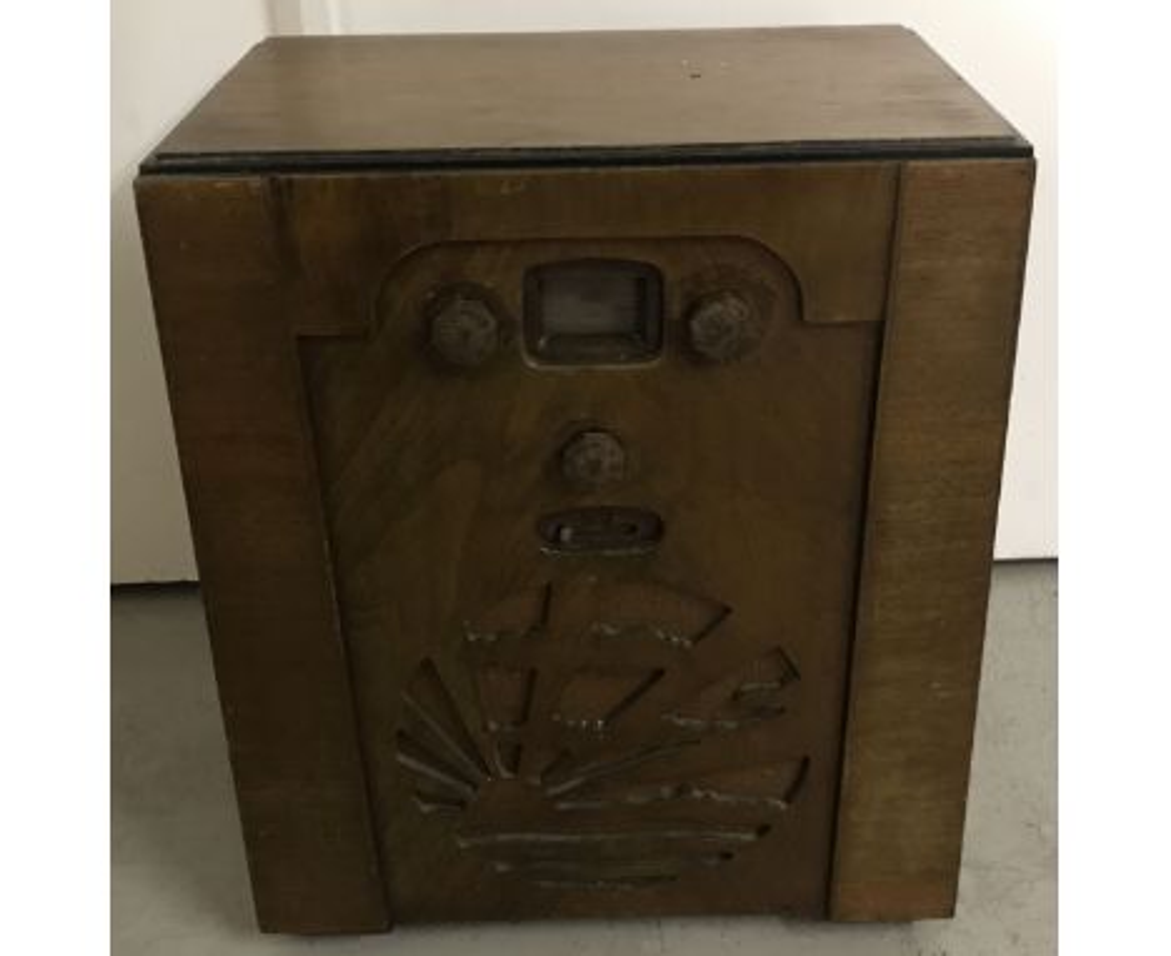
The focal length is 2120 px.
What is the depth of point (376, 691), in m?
1.164
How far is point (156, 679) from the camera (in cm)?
148.9
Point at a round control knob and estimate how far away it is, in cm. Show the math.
Location: (724, 326)
Opposite edges: (689, 329), (761, 326)
Apparent span = sqrt((761 - 689)^2 + (329 - 326)^2) = 72 px
Actual span ≈ 3.6 cm
Depth = focal length * actual span / apparent span = 2120 * 3.6 / 72 = 106.0 cm
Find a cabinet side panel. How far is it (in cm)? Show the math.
Location: (929, 536)
Opposite edges: (884, 919), (974, 168)
Apparent span = sqrt((974 - 884)^2 + (919 - 168)^2) = 756 px
Actual span ≈ 39.8 cm
Depth = focal length * actual span / apparent span = 2120 * 39.8 / 756 = 111.6 cm
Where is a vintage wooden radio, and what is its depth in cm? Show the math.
Location: (596, 464)
Opposite edges: (566, 36), (619, 914)
Apparent span = sqrt((619 - 566)^2 + (914 - 36)^2) = 880 px
Actual span ≈ 46.0 cm
Depth = focal length * actual span / apparent span = 2120 * 46.0 / 880 = 110.8 cm
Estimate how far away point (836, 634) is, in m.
1.149
